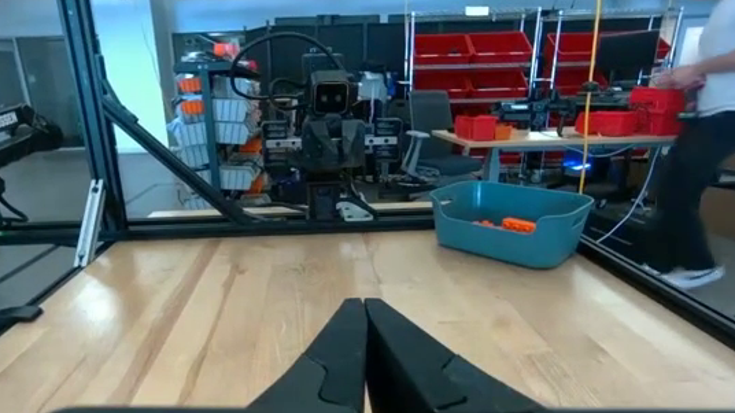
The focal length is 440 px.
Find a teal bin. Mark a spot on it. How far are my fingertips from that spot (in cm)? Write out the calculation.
Where the fingertips would meet: at (361, 315), depth ≈ 10.9 cm
Teal bin: at (468, 202), depth ≈ 73.3 cm
Ahead = object depth − fingertip depth = 73.3 − 10.9 = 62.4 cm
Right of the fingertips ≈ 23.7 cm
Down from the fingertips ≈ -8.1 cm
Distance = √(ahead² + right² + down²) = √(62.4² + 23.7² + (-8.1)²) = 67.2 cm
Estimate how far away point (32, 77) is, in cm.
389.7
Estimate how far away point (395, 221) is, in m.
0.753
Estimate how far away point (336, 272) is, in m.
0.597
